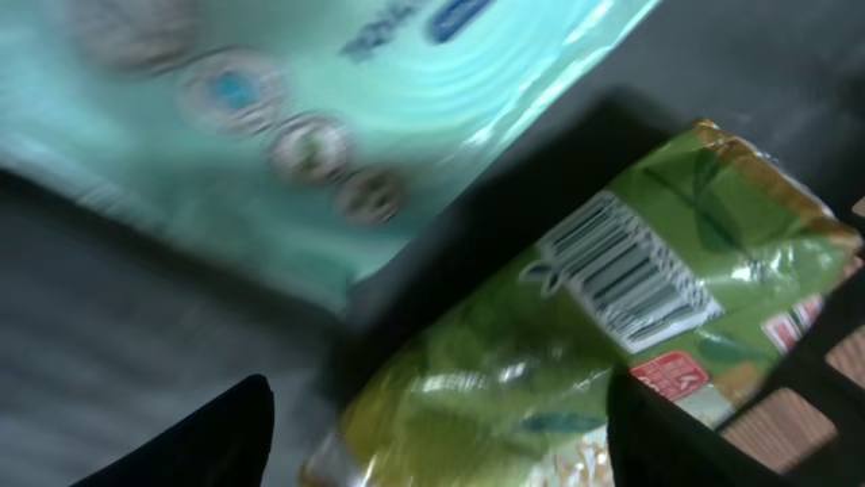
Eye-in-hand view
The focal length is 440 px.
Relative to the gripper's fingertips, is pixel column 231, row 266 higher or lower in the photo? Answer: higher
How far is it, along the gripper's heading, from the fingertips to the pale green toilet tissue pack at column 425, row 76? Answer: 3.4 cm
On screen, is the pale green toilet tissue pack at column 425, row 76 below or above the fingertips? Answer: above
